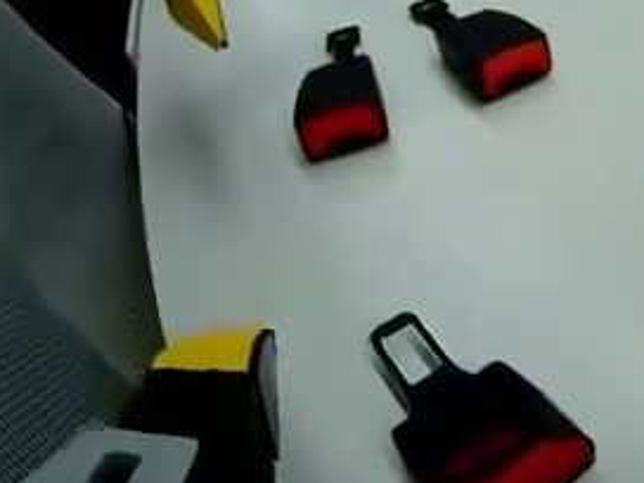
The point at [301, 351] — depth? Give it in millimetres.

~226 mm.

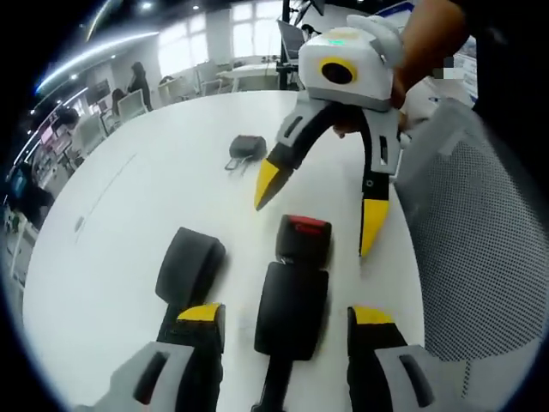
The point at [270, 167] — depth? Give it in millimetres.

~172 mm.

